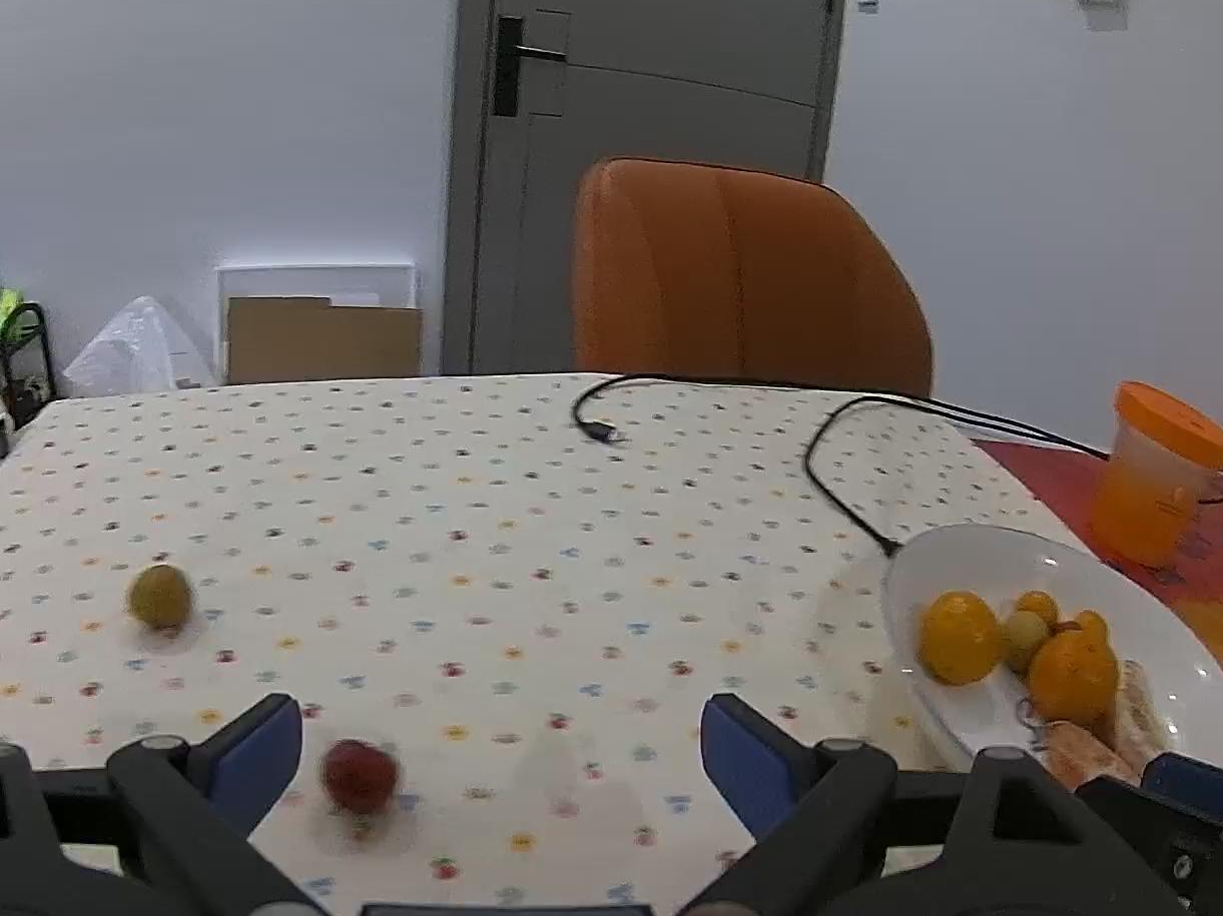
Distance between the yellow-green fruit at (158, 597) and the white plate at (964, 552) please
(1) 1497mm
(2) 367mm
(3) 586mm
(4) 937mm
2
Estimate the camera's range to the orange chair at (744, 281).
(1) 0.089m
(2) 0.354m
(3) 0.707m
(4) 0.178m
3
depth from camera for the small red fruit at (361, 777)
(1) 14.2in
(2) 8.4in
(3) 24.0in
2
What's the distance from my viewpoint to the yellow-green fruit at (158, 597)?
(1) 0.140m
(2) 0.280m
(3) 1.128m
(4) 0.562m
2
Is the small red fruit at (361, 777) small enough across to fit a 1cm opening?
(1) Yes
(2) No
2
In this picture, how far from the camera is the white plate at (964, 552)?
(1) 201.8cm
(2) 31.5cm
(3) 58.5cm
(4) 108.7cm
2
